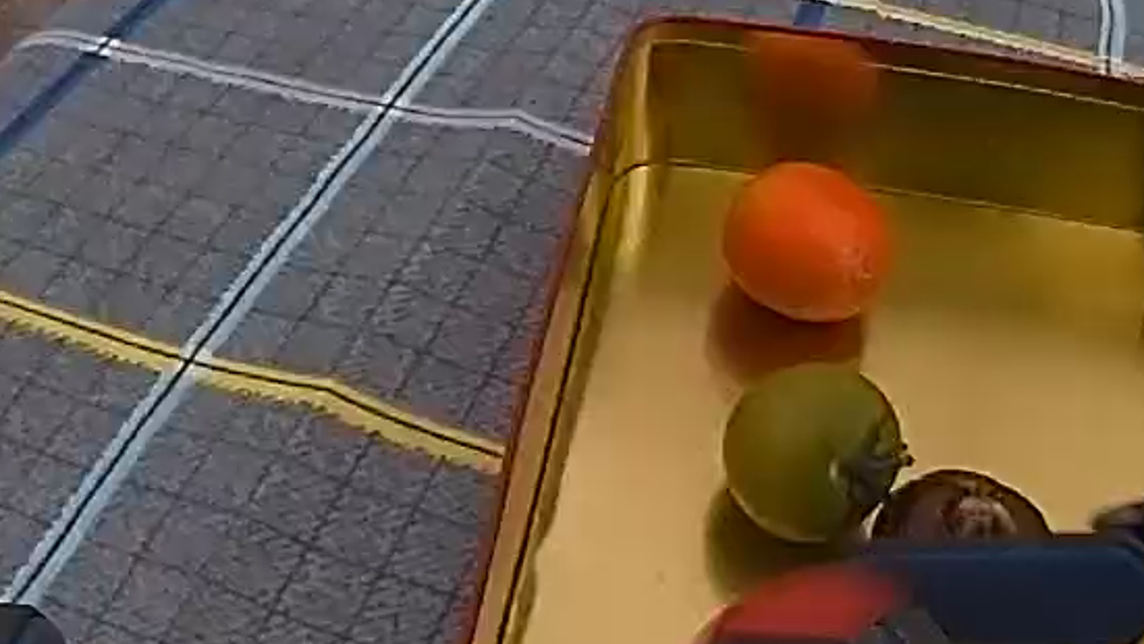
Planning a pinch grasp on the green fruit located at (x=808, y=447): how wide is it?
Roughly 36 mm.
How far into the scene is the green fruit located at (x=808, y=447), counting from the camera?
Roughly 240 mm.
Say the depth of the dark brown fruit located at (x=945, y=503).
Roughly 232 mm.
